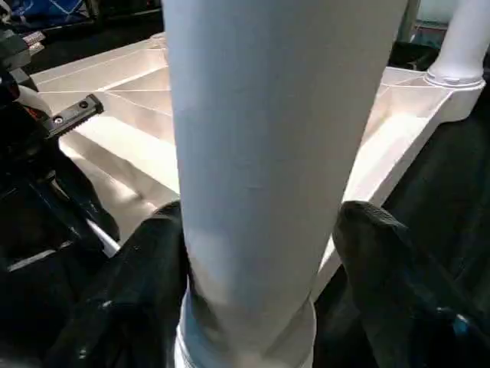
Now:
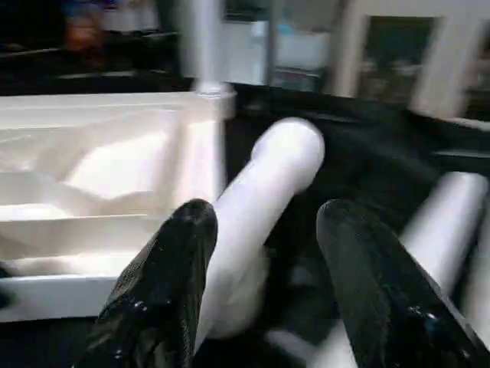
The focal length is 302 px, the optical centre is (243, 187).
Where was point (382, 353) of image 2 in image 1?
on the gripper
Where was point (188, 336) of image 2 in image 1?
on the gripper
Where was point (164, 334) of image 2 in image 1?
on the gripper
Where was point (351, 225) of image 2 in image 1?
on the gripper
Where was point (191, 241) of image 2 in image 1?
on the gripper
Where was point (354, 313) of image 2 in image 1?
on the gripper
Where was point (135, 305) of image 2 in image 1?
on the gripper
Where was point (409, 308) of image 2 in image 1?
on the gripper
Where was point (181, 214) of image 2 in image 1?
on the gripper
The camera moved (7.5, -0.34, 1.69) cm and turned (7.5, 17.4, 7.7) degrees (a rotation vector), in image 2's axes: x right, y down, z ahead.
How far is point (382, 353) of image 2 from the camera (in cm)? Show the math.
Match in image 1: it moves with the camera, so can't triangulate
Depth by eye ≈ 6.5 cm
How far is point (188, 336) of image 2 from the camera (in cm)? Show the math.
Match in image 1: it moves with the camera, so can't triangulate
Depth by eye ≈ 7.1 cm
